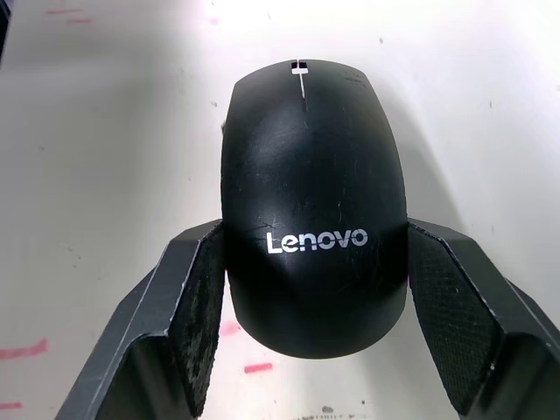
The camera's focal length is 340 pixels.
Prompt: I need to know which is nearer the camera, pixel x=251, y=212 or pixel x=199, y=391.
Response: Pixel x=199, y=391

Prompt: How much distance separates the camera from pixel x=494, y=212 (millimeters)?
Response: 155 millimetres

Prompt: Estimate the distance that separates pixel x=199, y=391 and pixel x=494, y=212. I need it in millimeters.
Response: 148 millimetres

Prompt: Along the viewing direction, how far away is pixel x=290, y=234 (millimeters)?
Response: 84 millimetres

